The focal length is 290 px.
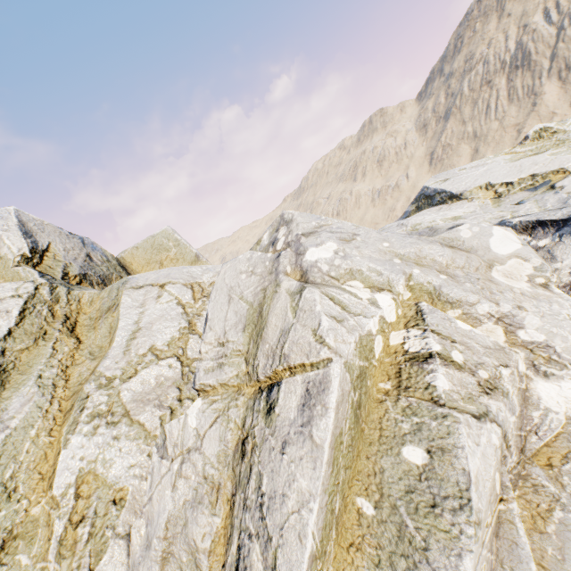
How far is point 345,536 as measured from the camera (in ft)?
11.7

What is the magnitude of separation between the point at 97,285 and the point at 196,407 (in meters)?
7.90

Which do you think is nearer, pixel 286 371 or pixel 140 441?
pixel 286 371

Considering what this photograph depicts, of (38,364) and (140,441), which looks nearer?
(140,441)

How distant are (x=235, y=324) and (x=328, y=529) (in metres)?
3.78

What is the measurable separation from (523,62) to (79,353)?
70.3 metres

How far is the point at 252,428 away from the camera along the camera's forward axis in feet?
15.5

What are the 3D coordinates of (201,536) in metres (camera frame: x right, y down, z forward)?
(-1.32, 3.94, 4.48)

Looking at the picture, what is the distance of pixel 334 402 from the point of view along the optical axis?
3.60 metres

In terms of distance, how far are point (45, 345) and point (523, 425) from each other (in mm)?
10447

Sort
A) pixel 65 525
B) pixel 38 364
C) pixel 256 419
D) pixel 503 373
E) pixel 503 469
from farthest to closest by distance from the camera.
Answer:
pixel 38 364 > pixel 65 525 > pixel 256 419 > pixel 503 373 > pixel 503 469

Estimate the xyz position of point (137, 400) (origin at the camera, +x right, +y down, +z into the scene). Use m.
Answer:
(-3.58, 2.78, 6.92)

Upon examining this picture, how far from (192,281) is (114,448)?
4.85m

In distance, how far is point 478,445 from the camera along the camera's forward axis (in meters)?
3.25

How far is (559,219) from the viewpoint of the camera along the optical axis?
5.61 m

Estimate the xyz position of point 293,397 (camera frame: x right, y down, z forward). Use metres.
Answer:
(0.11, 1.63, 4.16)

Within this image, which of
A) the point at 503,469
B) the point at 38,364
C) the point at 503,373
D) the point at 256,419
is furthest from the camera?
the point at 38,364

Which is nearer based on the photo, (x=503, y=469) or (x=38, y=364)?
(x=503, y=469)

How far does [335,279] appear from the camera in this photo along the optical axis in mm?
5375

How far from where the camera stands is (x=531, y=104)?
142 feet

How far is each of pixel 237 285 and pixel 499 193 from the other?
13.7 m

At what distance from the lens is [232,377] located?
567cm

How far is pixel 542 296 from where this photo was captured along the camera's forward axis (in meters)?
4.43
